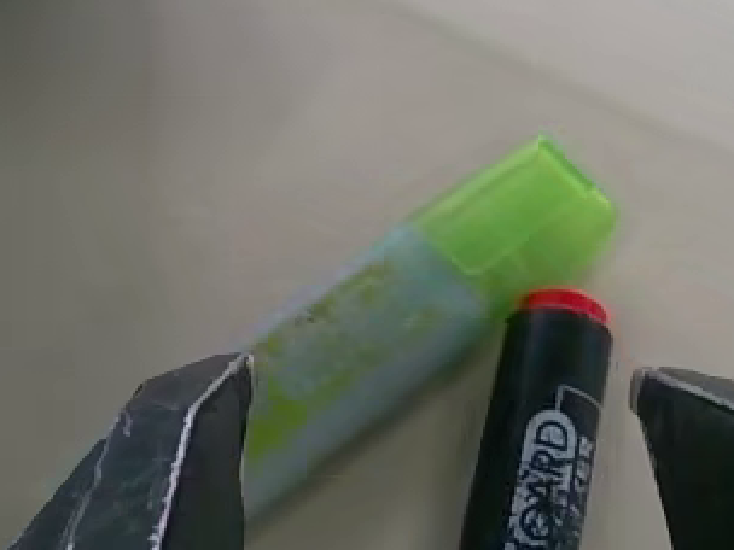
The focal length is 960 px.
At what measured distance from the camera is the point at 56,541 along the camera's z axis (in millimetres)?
65

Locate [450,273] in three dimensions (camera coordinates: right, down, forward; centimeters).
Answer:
(1.4, 0.0, 16.1)

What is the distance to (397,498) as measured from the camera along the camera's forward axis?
5.96 inches

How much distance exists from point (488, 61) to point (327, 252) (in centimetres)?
5.7

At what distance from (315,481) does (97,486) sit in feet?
0.28

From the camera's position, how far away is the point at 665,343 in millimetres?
164

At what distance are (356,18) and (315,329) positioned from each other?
0.255 ft

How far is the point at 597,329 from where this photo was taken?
6.18 inches

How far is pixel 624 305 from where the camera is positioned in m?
0.17

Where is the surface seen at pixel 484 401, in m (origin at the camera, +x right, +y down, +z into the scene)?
(0.020, 0.021, 0.160)

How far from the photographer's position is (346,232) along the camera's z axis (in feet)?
0.56

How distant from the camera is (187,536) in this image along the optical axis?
68 millimetres

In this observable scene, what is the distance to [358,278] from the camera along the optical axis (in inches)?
6.32

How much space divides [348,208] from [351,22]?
1.90 inches

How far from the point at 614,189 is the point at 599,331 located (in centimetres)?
3.5

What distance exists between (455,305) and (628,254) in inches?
1.42

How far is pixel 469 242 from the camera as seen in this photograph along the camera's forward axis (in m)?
0.16

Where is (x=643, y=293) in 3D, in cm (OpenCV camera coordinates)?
(4.9, 0.3, 16.9)
